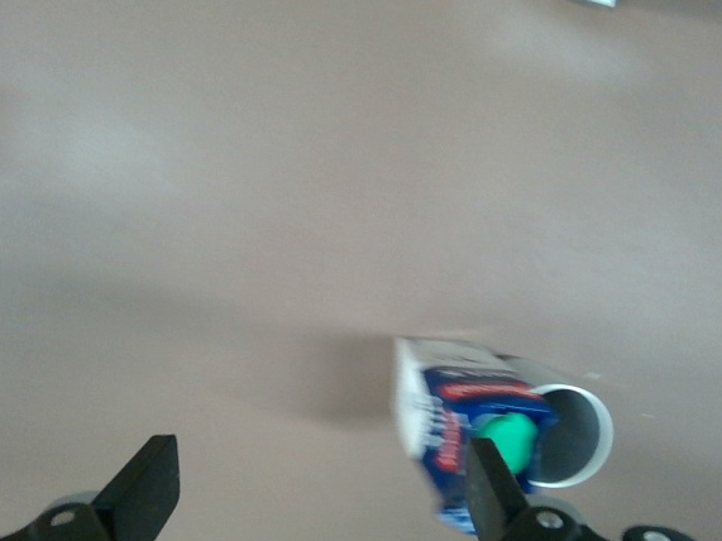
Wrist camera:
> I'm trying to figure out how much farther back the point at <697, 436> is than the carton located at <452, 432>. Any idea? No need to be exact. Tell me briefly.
by 7 in
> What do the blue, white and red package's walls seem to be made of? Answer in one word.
Cardboard
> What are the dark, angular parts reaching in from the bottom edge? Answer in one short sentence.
They are the fingers of a gripper.
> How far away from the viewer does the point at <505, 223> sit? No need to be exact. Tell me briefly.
Looks like 18 in.
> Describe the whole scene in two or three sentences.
A few items sit close together on a plain, pale beige surface, including a blue, white and red package, a hollow white-rimmed cylinder and something round and green. Two dark gripper fingers reach in from the bottom of the view. The rest of the surface is mostly bare, with soft shadows and a small piece of something pale at the top edge.
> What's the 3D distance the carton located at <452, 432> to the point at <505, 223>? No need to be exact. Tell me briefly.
Straight line: 9 in.
